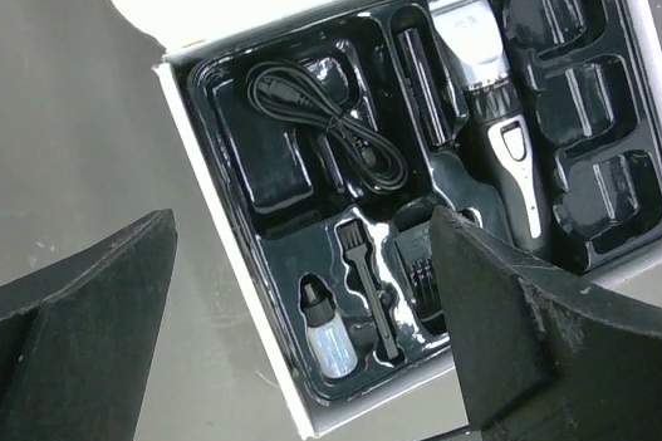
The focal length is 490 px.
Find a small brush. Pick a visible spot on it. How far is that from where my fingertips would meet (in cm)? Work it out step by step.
Where the fingertips would meet: pixel (301, 222), depth: about 14.9 cm
Small brush: pixel (354, 240), depth: about 26.2 cm
Forward = object depth - fingertip depth = 26.2 - 14.9 = 11.3 cm
Right of the fingertips: about 2.9 cm
Down from the fingertips: about 2.4 cm
Straight-line distance = sqrt(forward^2 + right^2 + down^2) = sqrt(11.3^2 + 2.9^2 + 2.4^2) = 11.9 cm
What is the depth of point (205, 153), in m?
0.24
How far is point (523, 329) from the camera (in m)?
0.09
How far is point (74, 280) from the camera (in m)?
0.09
